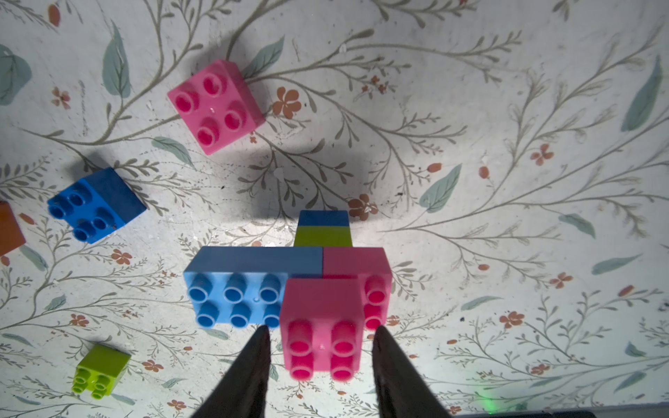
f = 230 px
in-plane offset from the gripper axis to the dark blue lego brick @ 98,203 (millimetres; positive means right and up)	(-132, 28)
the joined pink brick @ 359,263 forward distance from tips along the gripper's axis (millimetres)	25
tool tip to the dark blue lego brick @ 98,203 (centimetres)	14.7
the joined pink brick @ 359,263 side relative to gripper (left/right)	right
